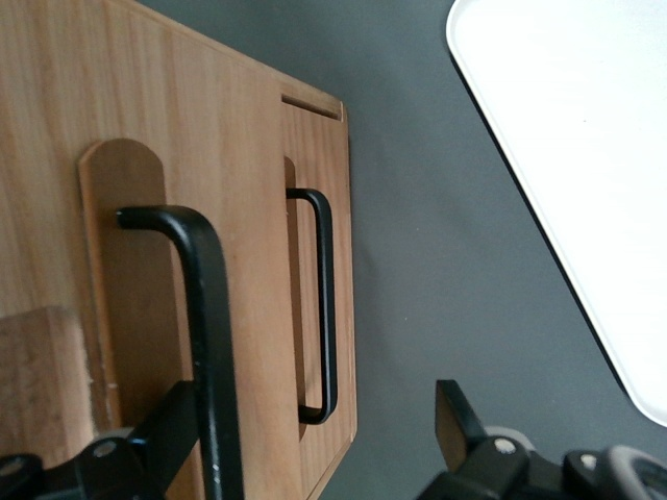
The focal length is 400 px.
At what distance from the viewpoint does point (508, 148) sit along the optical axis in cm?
32.9

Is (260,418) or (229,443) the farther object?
(260,418)

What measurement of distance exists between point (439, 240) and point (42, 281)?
306mm

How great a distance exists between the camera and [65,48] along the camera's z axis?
0.420ft

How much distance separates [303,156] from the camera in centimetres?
29.7

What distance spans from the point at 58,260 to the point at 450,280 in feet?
1.02

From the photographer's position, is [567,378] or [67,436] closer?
[67,436]

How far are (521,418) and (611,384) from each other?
0.08m

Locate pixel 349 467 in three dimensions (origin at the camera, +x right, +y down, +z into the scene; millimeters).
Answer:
(13, 244, 448)

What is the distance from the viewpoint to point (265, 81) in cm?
23.5

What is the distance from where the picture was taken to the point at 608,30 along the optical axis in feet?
0.96

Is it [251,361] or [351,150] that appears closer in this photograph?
[251,361]

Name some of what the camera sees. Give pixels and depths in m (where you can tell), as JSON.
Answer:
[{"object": "bottom drawer", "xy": [339, 207]}, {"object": "cream tray", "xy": [585, 135], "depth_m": 0.307}]

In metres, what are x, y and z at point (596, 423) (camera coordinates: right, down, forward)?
(0.219, 0.147, 0.337)

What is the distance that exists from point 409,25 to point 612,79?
165mm

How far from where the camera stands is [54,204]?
0.403ft

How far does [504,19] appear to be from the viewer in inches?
12.42

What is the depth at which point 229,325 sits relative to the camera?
127 mm
